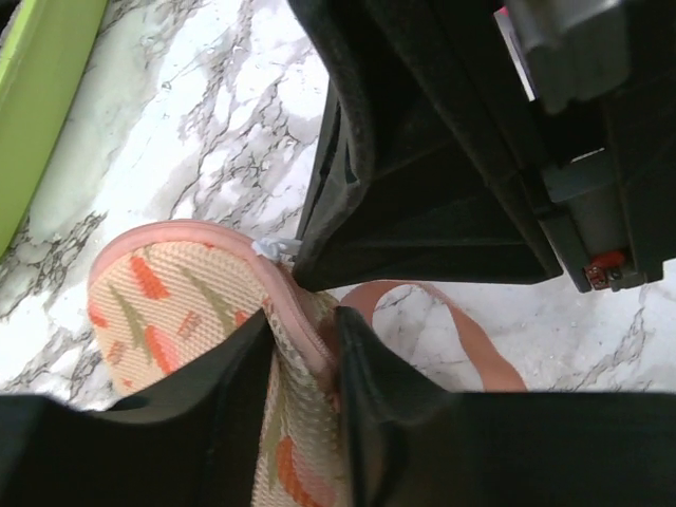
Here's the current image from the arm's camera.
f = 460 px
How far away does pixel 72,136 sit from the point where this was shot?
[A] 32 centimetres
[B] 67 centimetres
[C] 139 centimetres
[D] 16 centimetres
[A] 32 centimetres
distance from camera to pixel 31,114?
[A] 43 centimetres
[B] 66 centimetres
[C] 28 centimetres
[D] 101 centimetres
[C] 28 centimetres
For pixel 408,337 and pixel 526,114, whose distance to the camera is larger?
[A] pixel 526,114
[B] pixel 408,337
[B] pixel 408,337
